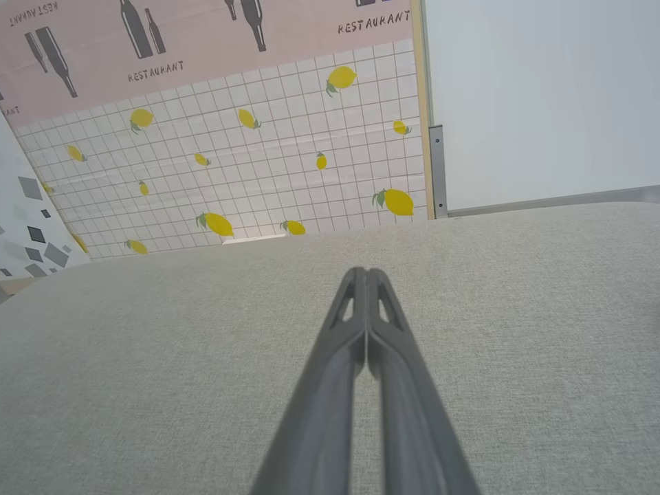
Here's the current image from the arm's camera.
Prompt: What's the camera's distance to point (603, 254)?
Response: Roughly 32.4 cm from the viewpoint.

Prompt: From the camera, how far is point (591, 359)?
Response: Roughly 22.4 cm from the viewpoint.

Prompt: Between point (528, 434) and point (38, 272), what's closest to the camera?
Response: I'd say point (528, 434).

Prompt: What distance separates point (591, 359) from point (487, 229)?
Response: I get 22.2 cm.

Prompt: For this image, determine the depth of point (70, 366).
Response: Around 35.9 cm.

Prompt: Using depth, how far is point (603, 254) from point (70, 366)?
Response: About 55.8 cm, straight-line.

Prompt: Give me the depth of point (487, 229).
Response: About 42.0 cm from the camera.

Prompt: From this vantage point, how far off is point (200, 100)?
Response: Maybe 94.8 cm.

